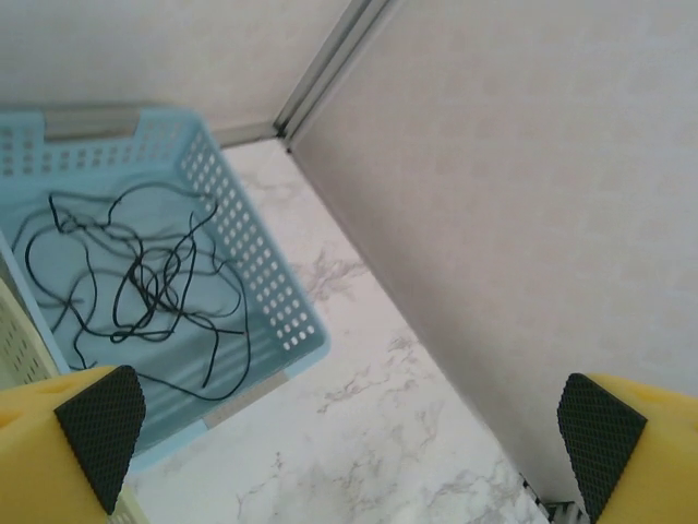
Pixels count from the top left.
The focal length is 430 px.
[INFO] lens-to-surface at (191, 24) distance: 39.6 cm
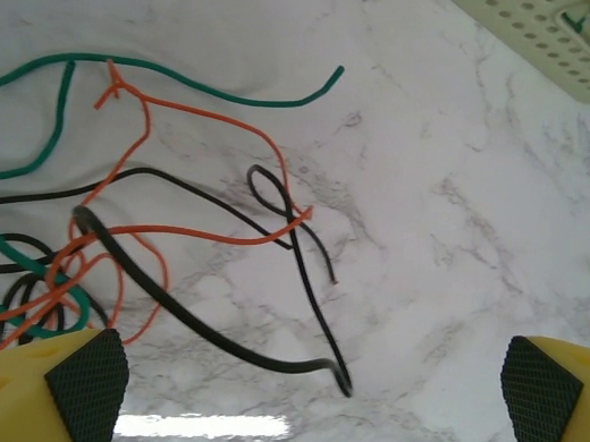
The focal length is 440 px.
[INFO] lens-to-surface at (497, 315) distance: 32.6 cm
